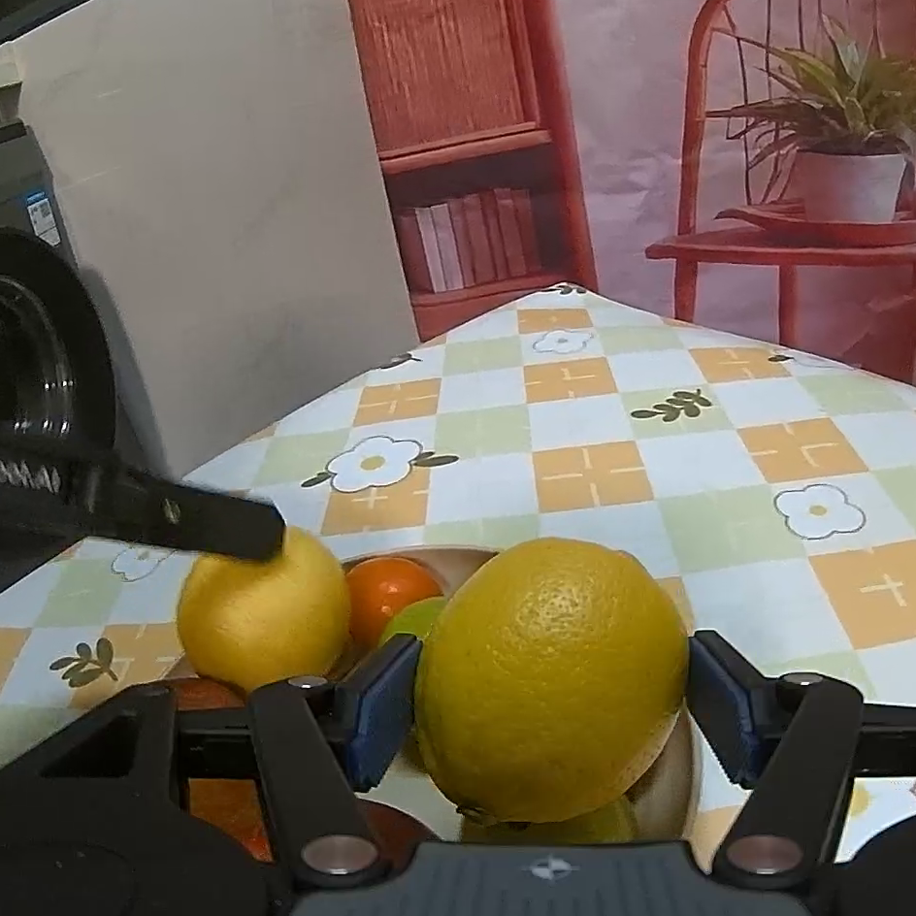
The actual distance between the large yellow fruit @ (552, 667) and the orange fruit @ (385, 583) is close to 15 cm.
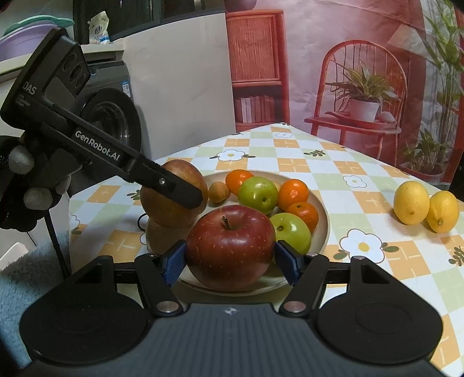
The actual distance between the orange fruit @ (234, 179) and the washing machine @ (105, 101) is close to 95 cm.
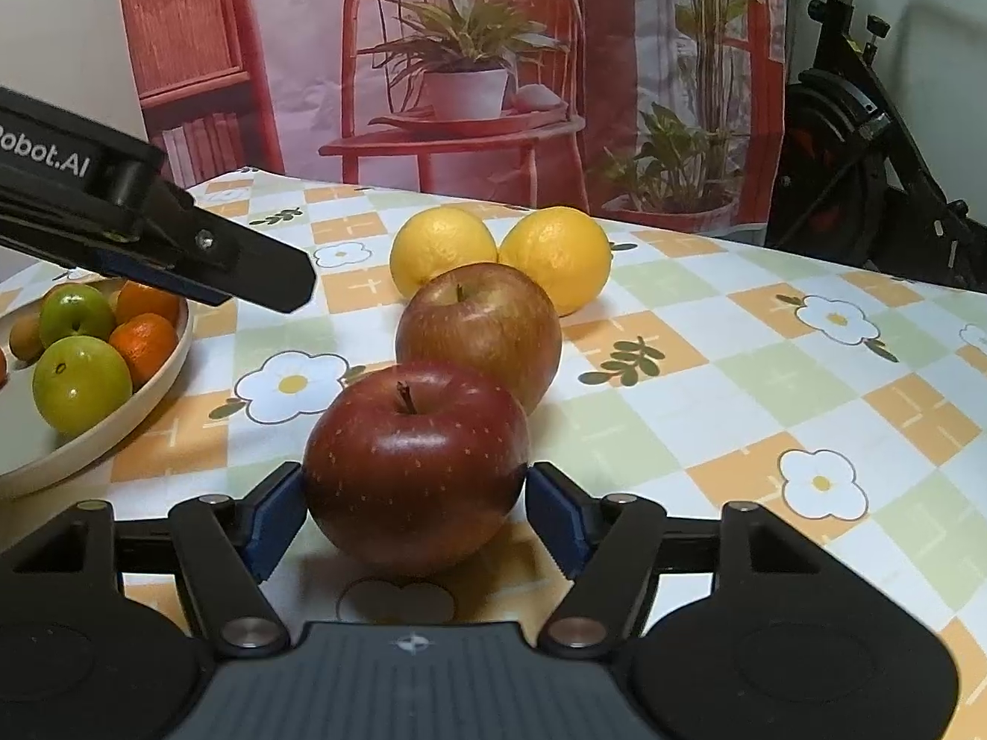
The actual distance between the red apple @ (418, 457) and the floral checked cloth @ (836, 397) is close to 21 cm.
